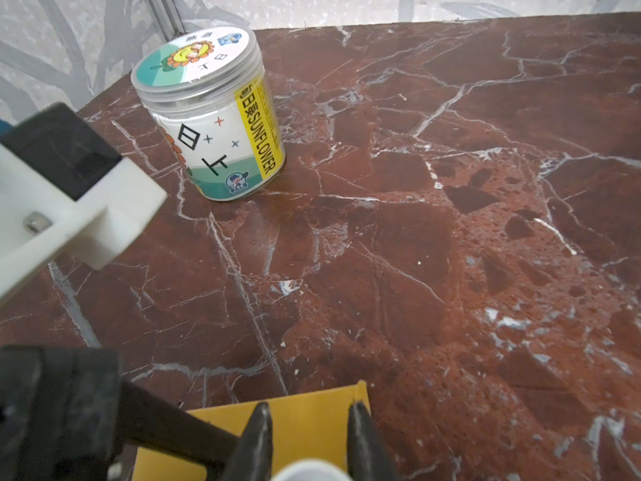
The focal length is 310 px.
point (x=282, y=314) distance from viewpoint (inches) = 6.9
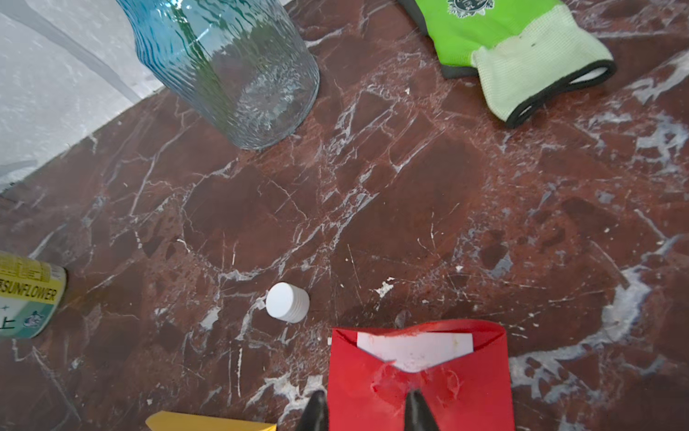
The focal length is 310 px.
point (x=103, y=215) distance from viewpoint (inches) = 16.6
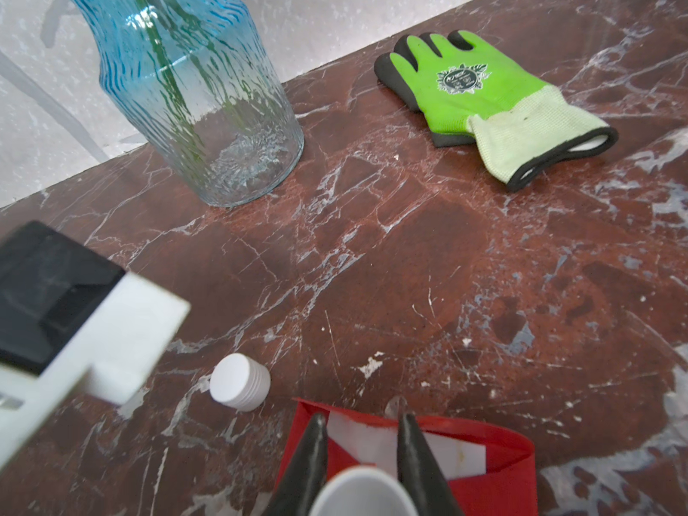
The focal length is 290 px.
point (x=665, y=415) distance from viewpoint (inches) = 4.2
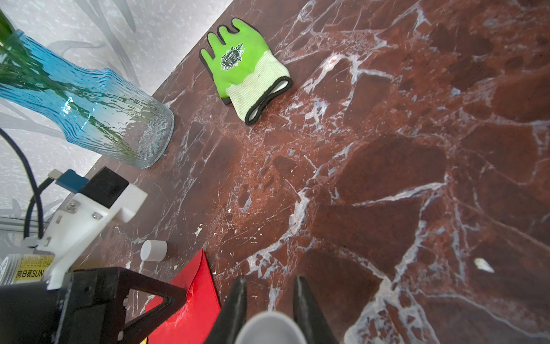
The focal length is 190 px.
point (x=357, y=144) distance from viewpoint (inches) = 6.6
